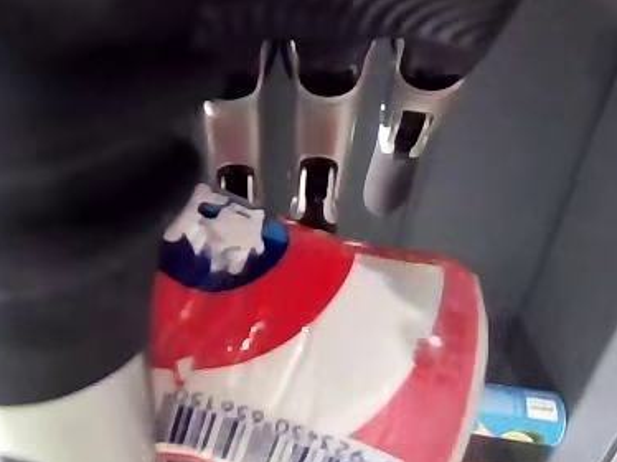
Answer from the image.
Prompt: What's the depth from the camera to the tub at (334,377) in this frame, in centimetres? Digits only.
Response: 8.8

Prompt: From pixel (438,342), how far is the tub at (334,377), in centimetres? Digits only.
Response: 2.0

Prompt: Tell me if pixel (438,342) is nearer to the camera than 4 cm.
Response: No

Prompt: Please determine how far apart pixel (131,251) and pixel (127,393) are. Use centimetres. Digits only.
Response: 2.4

